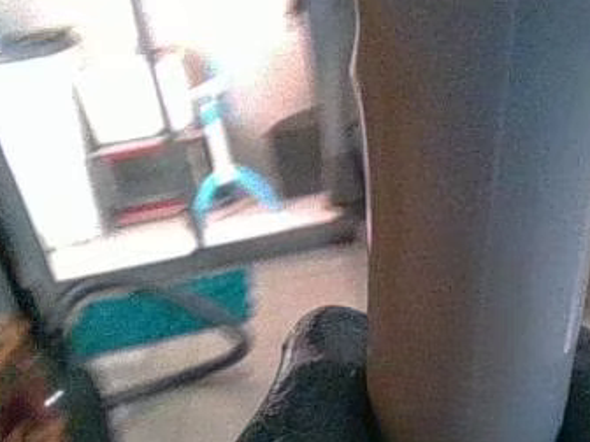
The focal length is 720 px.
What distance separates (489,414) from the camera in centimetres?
6.2

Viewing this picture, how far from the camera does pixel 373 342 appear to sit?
6.6cm

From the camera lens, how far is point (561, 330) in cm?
6.0

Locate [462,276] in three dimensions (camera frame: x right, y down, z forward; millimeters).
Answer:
(14, 4, 57)

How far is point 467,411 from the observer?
0.062 meters

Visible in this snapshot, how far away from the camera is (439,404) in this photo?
6.3 cm

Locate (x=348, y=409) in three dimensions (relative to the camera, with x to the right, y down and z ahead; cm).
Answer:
(0.5, 1.7, 6.5)

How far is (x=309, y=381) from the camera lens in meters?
0.069

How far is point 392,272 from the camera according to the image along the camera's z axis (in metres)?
0.062

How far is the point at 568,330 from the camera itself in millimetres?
61

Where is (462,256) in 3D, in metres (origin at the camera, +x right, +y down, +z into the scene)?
(0.013, 0.003, 0.057)

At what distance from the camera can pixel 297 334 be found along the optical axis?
93 mm
